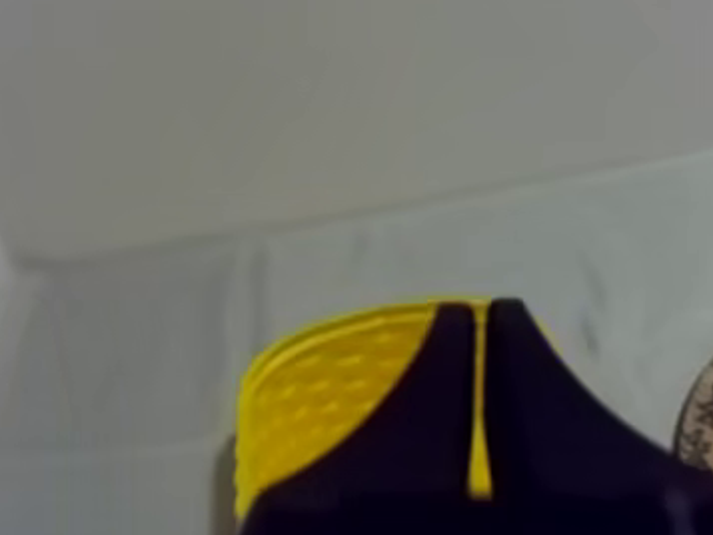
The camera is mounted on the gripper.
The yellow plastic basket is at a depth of 0.485 m.
